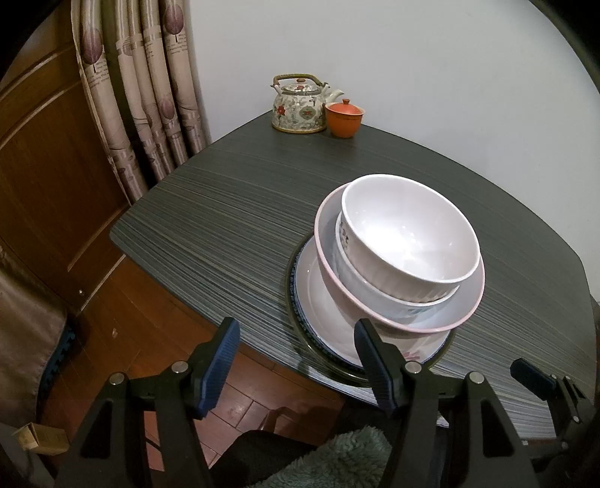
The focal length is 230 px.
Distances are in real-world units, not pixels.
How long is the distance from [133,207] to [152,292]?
60.7cm

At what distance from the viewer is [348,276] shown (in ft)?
0.479

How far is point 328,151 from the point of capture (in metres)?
0.443

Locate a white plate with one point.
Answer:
(323,300)

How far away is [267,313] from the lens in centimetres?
24.7

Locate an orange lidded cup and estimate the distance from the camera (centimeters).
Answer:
[344, 116], 41.0 centimeters

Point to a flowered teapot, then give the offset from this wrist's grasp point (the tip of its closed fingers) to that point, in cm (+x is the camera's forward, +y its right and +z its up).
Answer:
(298,109), offset (31.2, 0.8, 35.6)

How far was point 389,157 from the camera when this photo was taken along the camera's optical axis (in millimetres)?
440

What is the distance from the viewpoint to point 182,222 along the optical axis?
1.082ft

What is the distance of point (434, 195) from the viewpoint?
0.546ft

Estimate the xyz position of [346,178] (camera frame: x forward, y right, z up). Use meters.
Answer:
(0.388, 0.091, 0.133)

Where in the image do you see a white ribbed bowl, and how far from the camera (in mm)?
(409, 240), 180 mm

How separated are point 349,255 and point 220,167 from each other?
0.364 metres

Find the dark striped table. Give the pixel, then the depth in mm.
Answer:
[225, 225], 324 mm

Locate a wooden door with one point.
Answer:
[45, 169]

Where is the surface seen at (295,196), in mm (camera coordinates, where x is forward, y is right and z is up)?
(359, 0, 90)

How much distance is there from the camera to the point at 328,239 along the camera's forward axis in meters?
0.168

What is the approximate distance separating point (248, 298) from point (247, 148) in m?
0.338

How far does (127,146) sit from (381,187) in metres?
0.813

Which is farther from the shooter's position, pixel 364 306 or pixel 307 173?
pixel 307 173

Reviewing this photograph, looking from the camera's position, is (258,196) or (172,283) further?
(258,196)

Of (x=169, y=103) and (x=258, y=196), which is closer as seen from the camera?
(x=258, y=196)

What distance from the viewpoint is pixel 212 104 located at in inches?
27.85
